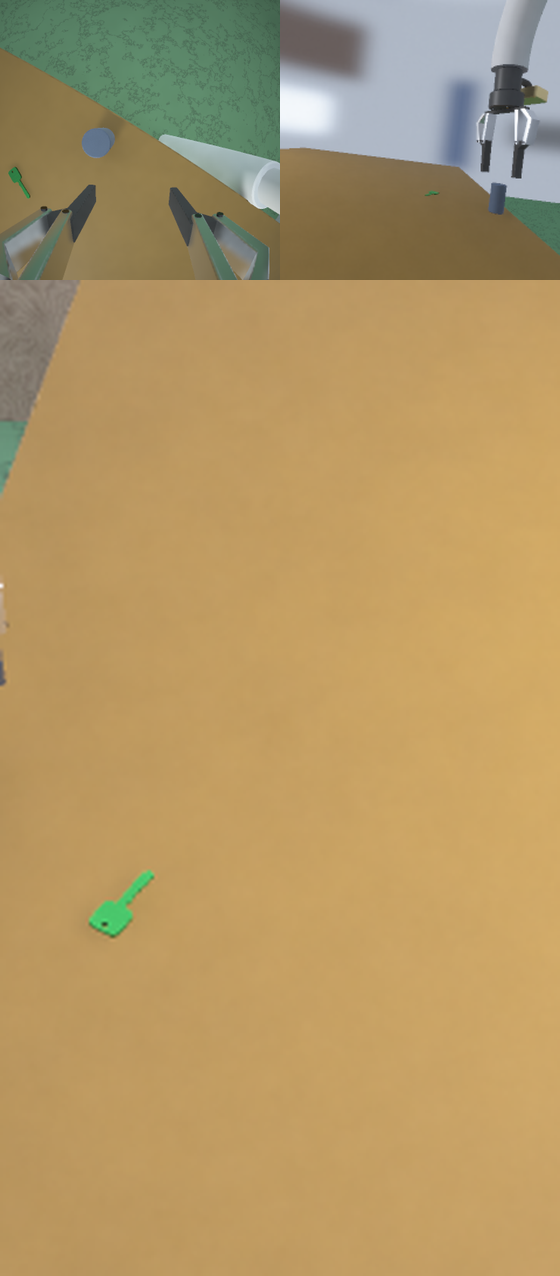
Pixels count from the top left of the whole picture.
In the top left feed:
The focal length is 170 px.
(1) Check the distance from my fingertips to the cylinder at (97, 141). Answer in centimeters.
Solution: The cylinder at (97, 141) is 6.4 centimeters away.
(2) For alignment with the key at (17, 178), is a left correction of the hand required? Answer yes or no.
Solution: yes
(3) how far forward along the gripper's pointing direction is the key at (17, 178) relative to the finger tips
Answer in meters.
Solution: 0.074 meters more.
